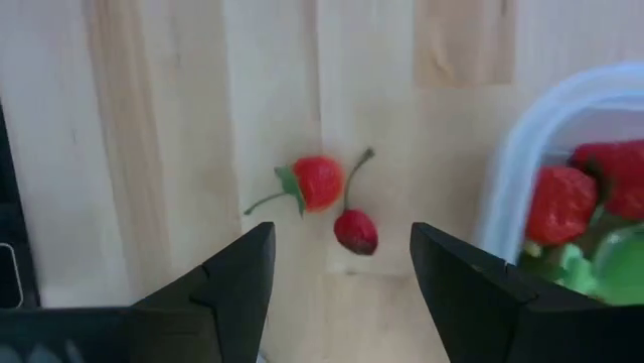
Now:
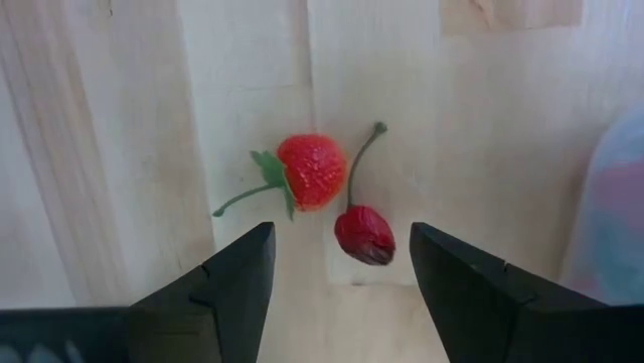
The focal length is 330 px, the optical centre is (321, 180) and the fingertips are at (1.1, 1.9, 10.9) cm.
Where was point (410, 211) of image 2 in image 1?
[391, 215]
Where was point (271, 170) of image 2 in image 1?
[288, 181]
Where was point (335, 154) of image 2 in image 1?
[335, 171]
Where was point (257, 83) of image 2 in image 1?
[280, 116]
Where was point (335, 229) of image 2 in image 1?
[334, 227]
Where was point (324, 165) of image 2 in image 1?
[327, 179]
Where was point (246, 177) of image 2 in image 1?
[269, 186]
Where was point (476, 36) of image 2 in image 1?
[440, 89]
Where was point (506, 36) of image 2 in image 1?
[462, 90]
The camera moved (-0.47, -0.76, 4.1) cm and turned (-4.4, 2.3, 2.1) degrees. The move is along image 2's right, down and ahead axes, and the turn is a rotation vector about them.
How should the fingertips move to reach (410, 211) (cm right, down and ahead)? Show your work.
Same point in image 1: (391, 215)
Lens distortion: small
With the camera's turn undone = (391, 215) rotated by (4.4, -2.3, -2.1) degrees = (378, 187)
Parallax in x = 378 - 410 = -32 px
Pixels from centre = 378 - 321 = 57 px
Depth = (focal length · move right - pixels from centre · move ahead) / parallax = (330 · (-0.47) - 57 · 4.1) / (-32) = (-155.1 - 233.7) / (-32) = -388.8 / (-32) = 12.2 cm
Right of the camera = (x - centre x) · depth / focal length = (410 - 321) · 12.2 / 330 = 3.3 cm
Down from the camera = (y - centre y) · depth / focal length = (211 - 180) · 12.2 / 330 = 1.1 cm
Offset = (right, down, depth) - fingertips = (3.3, 1.1, 12.2) - (1.1, 1.9, 10.9) = (2.2, -0.8, 1.3) cm
Between the fingers? maybe
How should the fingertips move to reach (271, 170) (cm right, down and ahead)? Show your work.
Same point in image 1: (288, 181)
Lens distortion: small
With the camera's turn undone = (288, 181) rotated by (4.4, -2.3, -2.1) degrees = (274, 157)
Parallax in y = 157 - 170 = -13 px
Pixels from centre = 157 - 180 = -23 px
Depth = (focal length · move down - pixels from centre · move ahead) / parallax = (330 · (-0.76) - (-23) · 4.1) / (-13) = (-250.8 - (-94.3)) / (-13) = -156.5 / (-13) = 12.0 cm
Right of the camera = (x - centre x) · depth / focal length = (271 - 321) · 12.0 / 330 = -1.8 cm
Down from the camera = (y - centre y) · depth / focal length = (170 - 180) · 12.0 / 330 = -0.4 cm
Offset = (right, down, depth) - fingertips = (-1.8, -0.4, 12.0) - (1.1, 1.9, 10.9) = (-2.9, -2.3, 1.1) cm
Between the fingers? no
